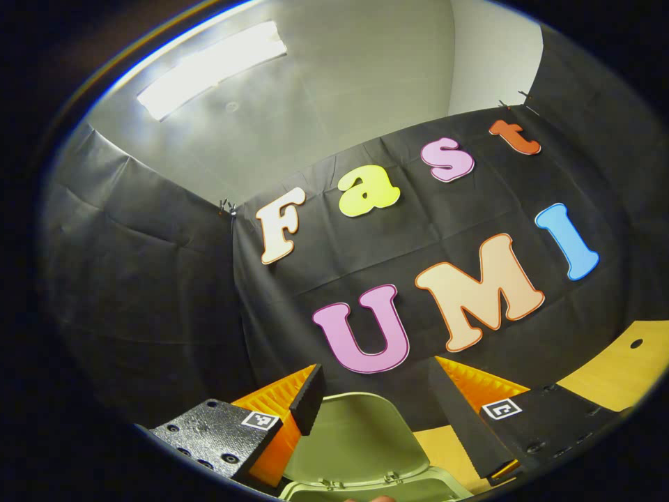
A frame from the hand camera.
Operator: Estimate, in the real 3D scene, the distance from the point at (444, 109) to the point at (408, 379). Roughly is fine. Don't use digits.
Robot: two thousand three hundred thirty-seven millimetres
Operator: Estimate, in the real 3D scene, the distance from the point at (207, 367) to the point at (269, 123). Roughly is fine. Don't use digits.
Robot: one thousand eight hundred eighty-nine millimetres
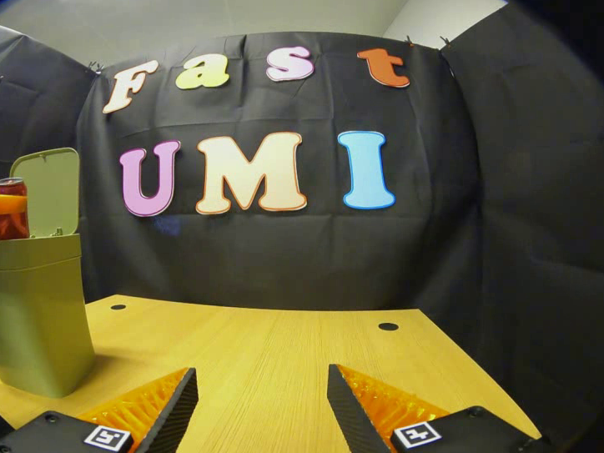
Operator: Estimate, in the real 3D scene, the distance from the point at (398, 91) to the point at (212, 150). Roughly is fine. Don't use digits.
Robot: six hundred ninety-three millimetres
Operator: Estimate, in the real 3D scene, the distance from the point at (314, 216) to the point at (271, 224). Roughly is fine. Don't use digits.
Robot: one hundred thirty-two millimetres
